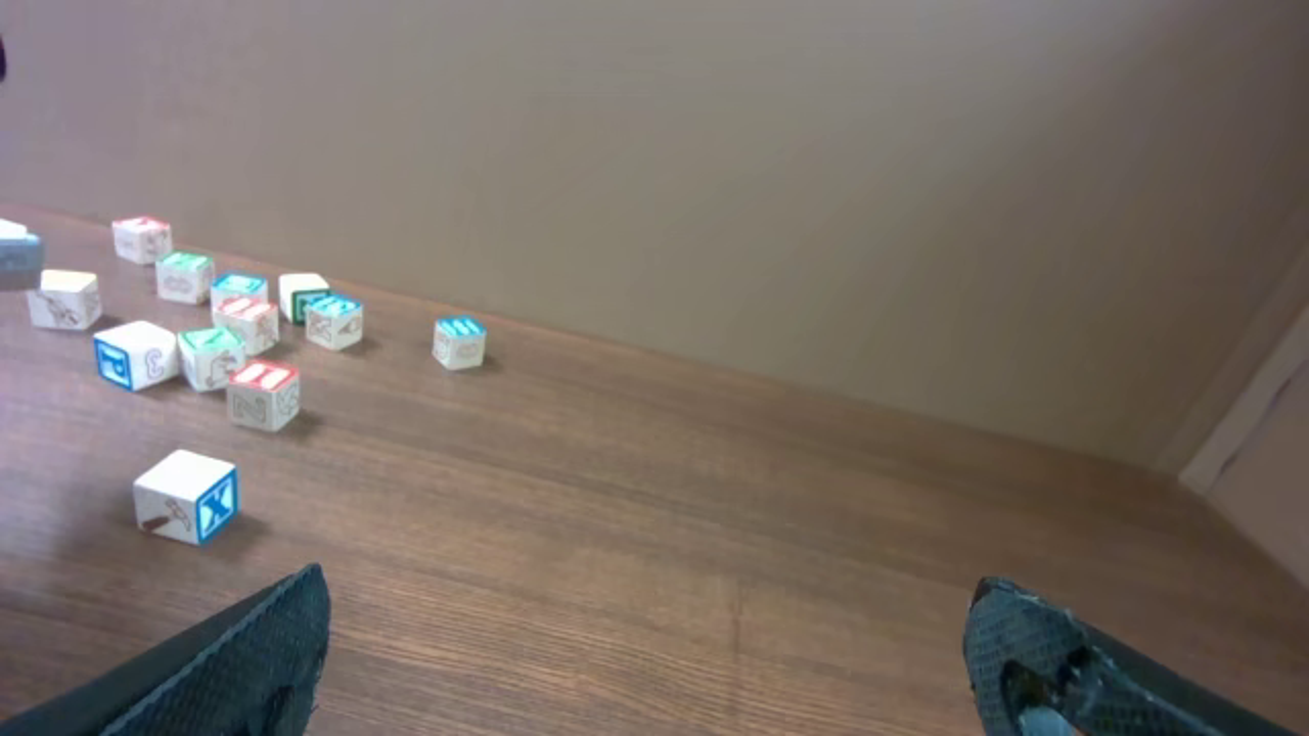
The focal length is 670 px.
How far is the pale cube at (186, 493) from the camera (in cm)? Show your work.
True size ≈ 4.0 cm
Edges: (174, 539), (197, 454)
Apparent size = √((197 - 174)² + (539 - 454)²) = 88 px
Distance = focal length × true size / apparent size = 670 × 4.0 / 88 = 30.5 cm
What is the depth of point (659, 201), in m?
0.588
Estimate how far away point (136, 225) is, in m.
0.557
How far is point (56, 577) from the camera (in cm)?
28.0
